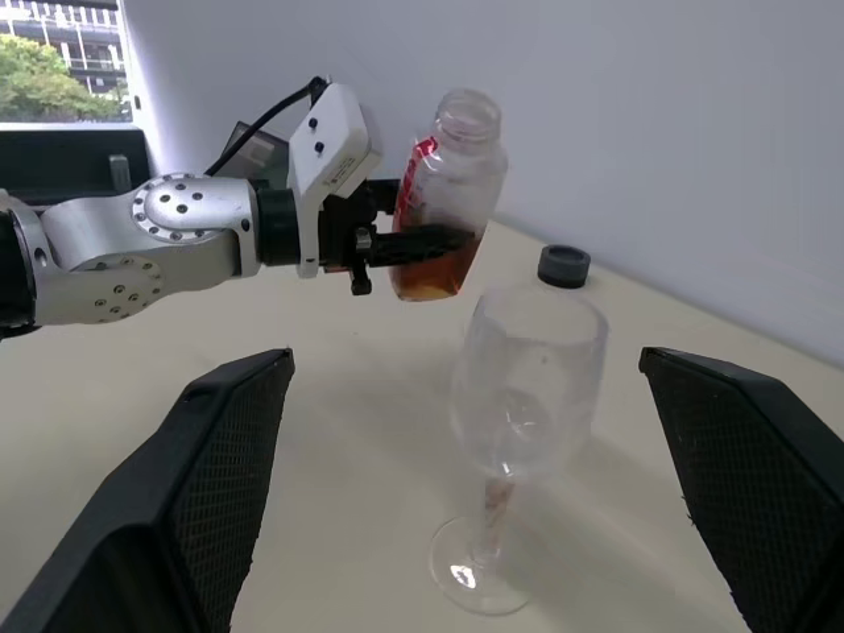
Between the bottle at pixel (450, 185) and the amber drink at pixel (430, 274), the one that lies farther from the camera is the amber drink.
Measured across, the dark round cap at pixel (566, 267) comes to 5.8 cm.
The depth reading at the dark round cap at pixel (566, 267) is 62.1 cm.
